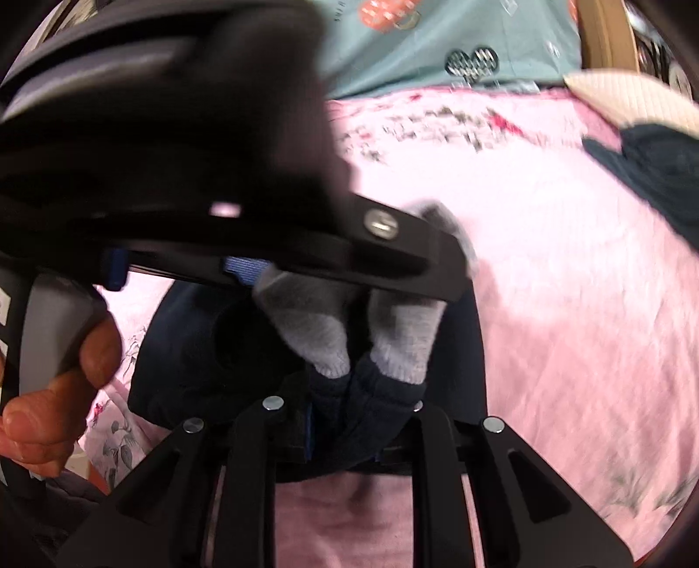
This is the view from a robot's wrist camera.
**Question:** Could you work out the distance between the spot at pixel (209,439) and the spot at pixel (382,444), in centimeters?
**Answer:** 5.5cm

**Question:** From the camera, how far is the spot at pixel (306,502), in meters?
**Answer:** 0.128m

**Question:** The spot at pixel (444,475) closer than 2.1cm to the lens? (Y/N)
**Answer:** N

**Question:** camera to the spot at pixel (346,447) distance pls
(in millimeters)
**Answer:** 81mm

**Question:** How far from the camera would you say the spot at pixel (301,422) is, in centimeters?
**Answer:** 7.5cm

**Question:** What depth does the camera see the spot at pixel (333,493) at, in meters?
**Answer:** 0.129m

